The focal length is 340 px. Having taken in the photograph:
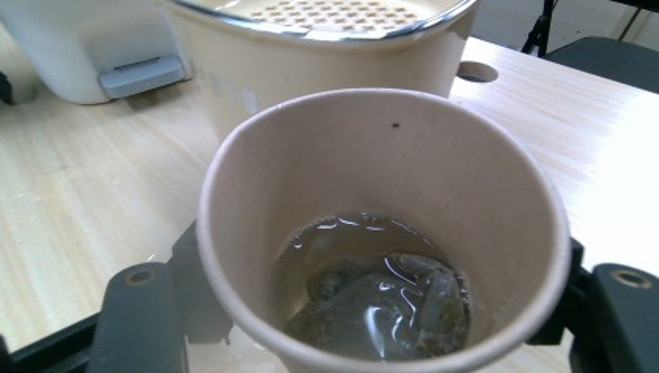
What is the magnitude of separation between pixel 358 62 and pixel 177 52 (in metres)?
0.28

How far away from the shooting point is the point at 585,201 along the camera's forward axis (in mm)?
235

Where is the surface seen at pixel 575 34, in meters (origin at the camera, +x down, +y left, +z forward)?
(-0.564, -0.919, 1.240)

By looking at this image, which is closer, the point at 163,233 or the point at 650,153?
the point at 163,233

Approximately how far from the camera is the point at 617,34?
1.16m

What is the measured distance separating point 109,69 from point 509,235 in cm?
34.8

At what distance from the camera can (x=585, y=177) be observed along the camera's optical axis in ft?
0.82

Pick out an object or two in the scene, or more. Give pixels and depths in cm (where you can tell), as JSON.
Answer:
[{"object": "paper cup", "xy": [389, 179], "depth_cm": 13.1}, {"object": "wet tea bag", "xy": [389, 306]}]

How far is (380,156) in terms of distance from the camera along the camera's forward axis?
4.80 inches

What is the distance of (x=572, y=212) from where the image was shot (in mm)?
228

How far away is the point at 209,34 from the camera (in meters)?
0.13

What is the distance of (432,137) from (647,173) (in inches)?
10.26

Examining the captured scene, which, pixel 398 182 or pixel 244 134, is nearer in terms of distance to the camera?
pixel 244 134

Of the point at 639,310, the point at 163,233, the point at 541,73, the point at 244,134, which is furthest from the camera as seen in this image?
the point at 541,73

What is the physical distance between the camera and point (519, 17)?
4.417ft

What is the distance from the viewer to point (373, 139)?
115mm

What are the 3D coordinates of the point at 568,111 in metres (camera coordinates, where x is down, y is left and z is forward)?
(-0.071, -0.225, 0.313)

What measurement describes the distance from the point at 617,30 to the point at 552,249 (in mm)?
1549
